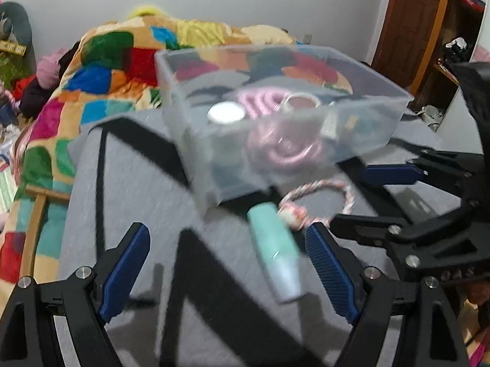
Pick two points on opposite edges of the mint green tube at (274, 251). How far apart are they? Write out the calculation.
Actual span ≈ 2.7 cm
Edge pixels: (258, 259), (296, 243)
Span in the image = √((296 − 258)² + (259 − 243)²) = 41 px
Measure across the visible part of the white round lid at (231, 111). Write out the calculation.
Actual span ≈ 3.1 cm
Edge pixels: (207, 115), (245, 110)
Span in the image = √((245 − 207)² + (115 − 110)²) = 38 px
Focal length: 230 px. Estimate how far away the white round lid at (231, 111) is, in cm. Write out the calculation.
Distance from the camera = focal length × actual span ÷ span in the image = 230 × 3.1 ÷ 38 = 18.8 cm
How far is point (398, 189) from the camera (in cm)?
19.2
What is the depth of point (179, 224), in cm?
16.3
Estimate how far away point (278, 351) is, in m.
0.100
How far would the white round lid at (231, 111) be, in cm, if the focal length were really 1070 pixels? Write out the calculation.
Distance from the camera = focal length × actual span ÷ span in the image = 1070 × 3.1 ÷ 38 = 87.3 cm
